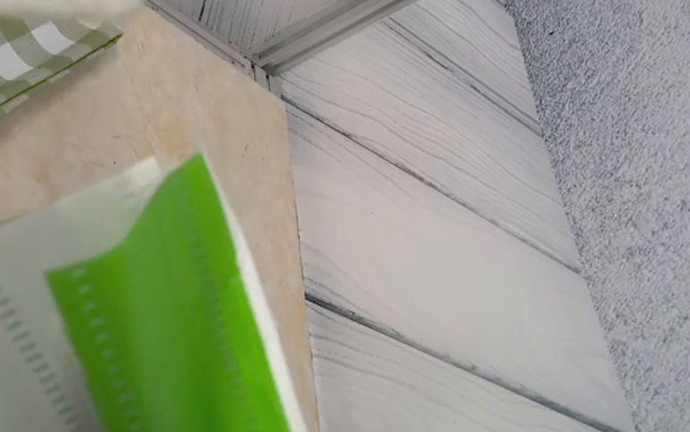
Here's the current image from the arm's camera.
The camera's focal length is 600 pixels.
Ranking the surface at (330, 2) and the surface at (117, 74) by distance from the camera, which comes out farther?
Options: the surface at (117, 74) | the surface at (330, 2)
the surface at (330, 2)
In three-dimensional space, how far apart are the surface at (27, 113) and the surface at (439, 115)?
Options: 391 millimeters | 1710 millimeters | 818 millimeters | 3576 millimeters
391 millimeters
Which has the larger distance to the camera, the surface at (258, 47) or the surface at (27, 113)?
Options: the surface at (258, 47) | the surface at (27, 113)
the surface at (258, 47)
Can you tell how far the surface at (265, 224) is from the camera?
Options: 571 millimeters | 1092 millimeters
571 millimeters
